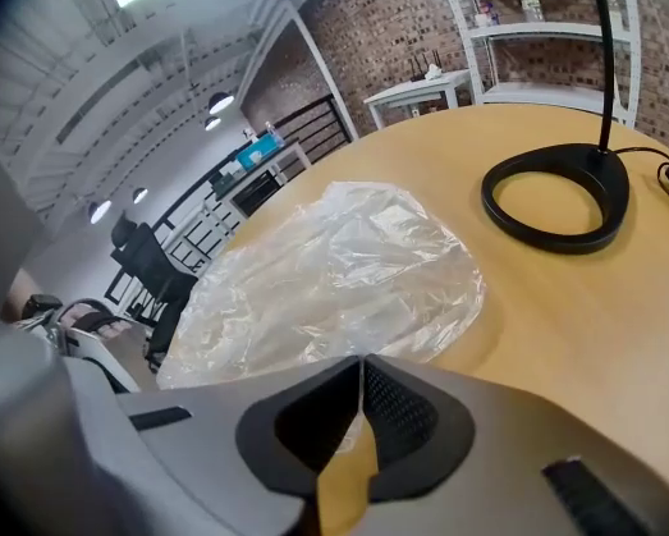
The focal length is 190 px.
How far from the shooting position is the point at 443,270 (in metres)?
0.13

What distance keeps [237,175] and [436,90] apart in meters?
1.70

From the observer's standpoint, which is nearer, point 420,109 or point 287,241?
point 287,241

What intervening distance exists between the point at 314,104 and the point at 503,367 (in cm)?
312.5

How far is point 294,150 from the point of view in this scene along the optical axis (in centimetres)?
136.2

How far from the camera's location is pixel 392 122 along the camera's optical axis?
2029mm

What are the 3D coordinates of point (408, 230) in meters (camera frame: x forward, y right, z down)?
(0.162, 0.066, -0.033)

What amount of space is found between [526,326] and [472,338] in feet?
0.12

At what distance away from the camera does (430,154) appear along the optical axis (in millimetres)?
259

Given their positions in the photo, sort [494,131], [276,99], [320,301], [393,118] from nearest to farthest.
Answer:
1. [320,301]
2. [494,131]
3. [393,118]
4. [276,99]

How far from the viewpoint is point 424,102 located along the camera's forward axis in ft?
4.94

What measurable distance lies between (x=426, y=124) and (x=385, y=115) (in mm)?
2370

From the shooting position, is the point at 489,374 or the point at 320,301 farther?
the point at 320,301

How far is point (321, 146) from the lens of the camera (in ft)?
8.66

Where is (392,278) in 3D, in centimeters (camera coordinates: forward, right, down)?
(14.5, 4.5, 0.8)

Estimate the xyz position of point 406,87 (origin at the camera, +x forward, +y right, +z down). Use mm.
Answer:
(1060, 506, -1393)

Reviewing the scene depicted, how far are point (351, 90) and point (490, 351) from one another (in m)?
3.13

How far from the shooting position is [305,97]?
268.7 cm

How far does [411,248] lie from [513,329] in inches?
3.74

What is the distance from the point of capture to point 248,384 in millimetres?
81

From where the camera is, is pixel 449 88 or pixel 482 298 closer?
pixel 482 298

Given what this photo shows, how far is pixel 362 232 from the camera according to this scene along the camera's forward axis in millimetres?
185

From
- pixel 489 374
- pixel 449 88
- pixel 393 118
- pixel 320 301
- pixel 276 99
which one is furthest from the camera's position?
pixel 276 99
